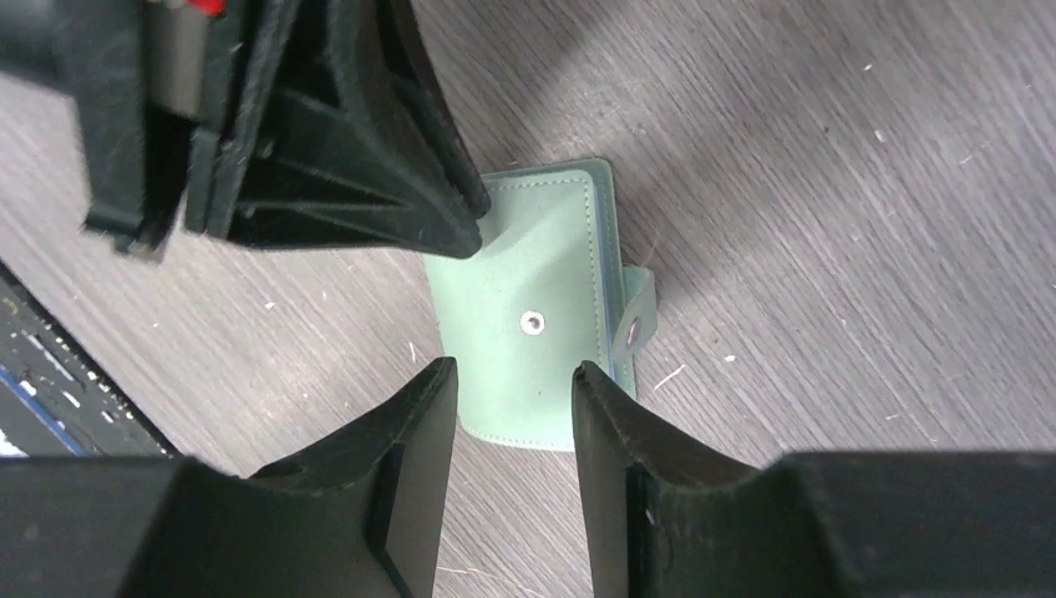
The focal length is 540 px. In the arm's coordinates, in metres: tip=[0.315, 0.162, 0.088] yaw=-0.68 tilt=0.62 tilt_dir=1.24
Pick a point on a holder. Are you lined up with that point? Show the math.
Holder: pixel (548, 249)
Going straight down, the gripper lands at: (544, 316)
Error right in the image ≈ 0.001 m
Error up in the image ≈ 0.024 m
Image right, in the arm's axes = (cos(yaw), sin(yaw)) = (cos(-0.68), sin(-0.68)) = (0.778, -0.629)
Image up, in the arm's axes = (-sin(yaw), cos(yaw)) = (0.629, 0.778)
Move = error right × image right + error up × image up = 0.001 × (0.778, -0.629) + 0.024 × (0.629, 0.778) = (0.016, 0.018) m
Goal = tip + move = (0.315, 0.162) + (0.016, 0.018) = (0.331, 0.180) m
Distance to move = √(0.016² + 0.018²) = 0.024 m
Lined up (within 0.02 m)? 0.024 ≥ 0.02, so no
